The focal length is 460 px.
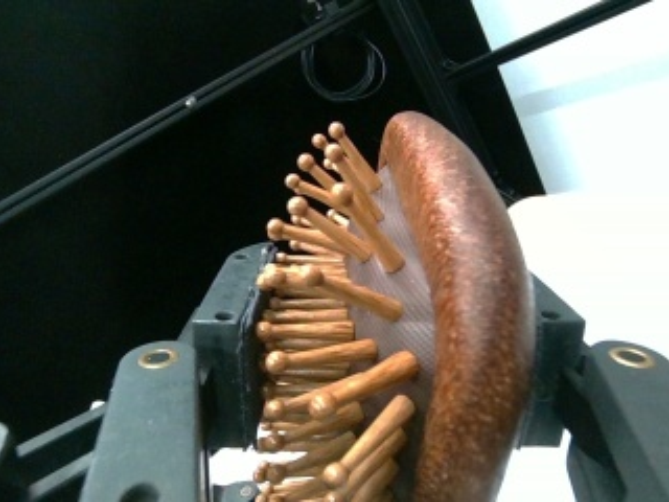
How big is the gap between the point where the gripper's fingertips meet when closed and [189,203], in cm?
120.2

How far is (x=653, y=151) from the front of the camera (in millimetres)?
1360

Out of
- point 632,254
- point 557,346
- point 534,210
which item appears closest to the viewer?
point 557,346

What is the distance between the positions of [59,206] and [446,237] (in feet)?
4.014

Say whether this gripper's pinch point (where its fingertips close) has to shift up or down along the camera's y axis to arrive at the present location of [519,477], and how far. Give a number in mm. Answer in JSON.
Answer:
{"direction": "down", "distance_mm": 128}

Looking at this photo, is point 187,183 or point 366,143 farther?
point 366,143

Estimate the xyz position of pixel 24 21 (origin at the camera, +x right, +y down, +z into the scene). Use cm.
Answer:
(-71.6, -52.8, 102.9)

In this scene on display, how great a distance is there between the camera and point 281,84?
1.358 m

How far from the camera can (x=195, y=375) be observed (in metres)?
0.069

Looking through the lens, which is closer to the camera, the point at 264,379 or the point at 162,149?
the point at 264,379

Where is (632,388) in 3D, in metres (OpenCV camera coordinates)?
(0.043, 0.020, 0.065)

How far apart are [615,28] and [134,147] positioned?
4.354ft

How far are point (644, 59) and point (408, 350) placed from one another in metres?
1.519

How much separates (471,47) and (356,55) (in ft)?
1.176

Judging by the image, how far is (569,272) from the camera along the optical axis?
40.9 cm

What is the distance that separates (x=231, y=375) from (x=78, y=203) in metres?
1.195

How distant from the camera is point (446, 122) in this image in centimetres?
147.0

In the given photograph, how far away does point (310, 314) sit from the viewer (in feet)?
0.308

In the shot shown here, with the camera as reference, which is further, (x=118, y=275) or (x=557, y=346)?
(x=118, y=275)

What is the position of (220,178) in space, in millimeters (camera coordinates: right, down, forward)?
(-321, -203, 1277)

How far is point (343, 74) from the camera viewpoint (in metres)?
1.471

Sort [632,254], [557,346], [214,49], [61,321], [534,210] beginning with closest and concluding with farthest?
[557,346], [632,254], [534,210], [61,321], [214,49]

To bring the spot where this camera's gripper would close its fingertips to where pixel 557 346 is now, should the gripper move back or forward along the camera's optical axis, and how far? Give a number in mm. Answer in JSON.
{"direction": "back", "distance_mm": 34}

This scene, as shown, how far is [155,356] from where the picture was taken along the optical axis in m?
0.073

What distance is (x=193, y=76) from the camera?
1219 mm

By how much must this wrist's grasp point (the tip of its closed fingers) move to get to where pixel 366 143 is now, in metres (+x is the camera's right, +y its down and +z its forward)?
(0.099, -0.361, 1.384)

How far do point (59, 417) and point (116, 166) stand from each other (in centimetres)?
64.9
